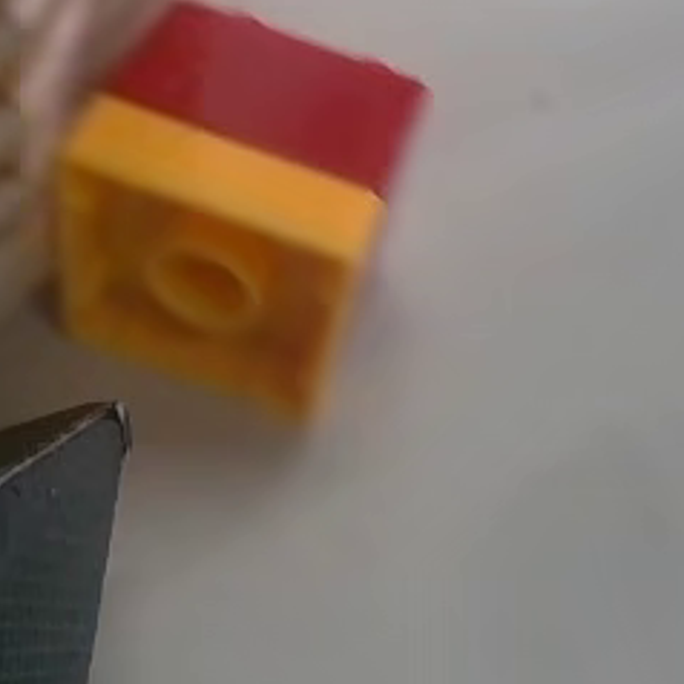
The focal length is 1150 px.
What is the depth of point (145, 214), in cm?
11.4
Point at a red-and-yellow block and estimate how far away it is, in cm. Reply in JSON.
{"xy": [231, 162], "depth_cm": 11.5}
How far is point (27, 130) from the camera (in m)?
0.109
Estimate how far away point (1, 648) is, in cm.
7.1
